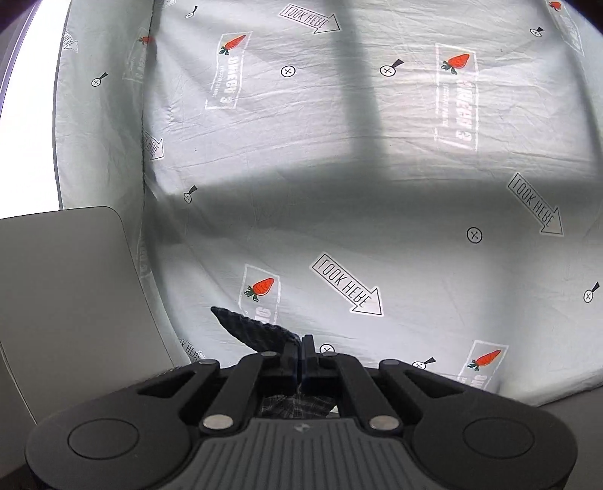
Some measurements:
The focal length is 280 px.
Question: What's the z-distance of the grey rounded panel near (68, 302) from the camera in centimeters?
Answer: 42.5 cm

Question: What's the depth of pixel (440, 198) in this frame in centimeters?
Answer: 43.8 cm

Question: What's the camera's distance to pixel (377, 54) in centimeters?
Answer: 40.6 cm

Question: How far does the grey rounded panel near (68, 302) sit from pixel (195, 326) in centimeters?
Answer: 32.2 cm

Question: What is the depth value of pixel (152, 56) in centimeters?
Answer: 56.8 cm

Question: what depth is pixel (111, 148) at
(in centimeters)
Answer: 56.0 cm

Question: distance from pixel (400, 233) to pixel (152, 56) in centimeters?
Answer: 85.0 cm

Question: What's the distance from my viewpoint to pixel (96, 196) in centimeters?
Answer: 54.5 cm

